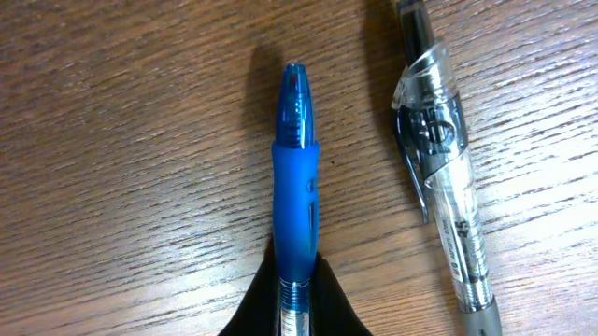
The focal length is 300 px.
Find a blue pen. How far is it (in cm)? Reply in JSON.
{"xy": [295, 147], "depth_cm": 7.0}
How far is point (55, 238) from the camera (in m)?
0.092
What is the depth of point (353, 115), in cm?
7.5
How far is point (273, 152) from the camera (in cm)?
7.4
